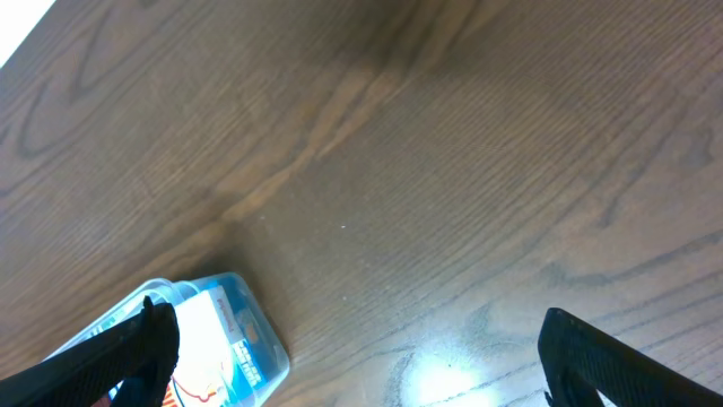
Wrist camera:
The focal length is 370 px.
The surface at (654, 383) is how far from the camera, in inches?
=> approx. 2.4 in
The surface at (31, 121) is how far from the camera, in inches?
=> approx. 16.8 in
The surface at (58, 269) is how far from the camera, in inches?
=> approx. 16.5 in
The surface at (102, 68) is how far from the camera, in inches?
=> approx. 15.6 in
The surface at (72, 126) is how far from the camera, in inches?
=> approx. 16.1 in
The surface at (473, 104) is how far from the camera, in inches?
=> approx. 11.4 in
